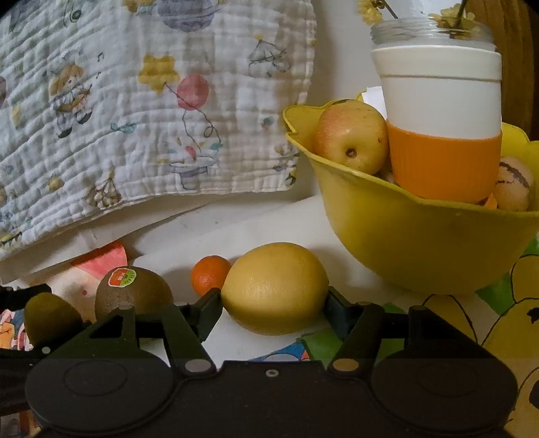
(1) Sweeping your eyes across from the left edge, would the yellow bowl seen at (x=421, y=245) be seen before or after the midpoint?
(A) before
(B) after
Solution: B
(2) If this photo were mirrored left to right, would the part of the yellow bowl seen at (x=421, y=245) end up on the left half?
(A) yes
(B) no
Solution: A
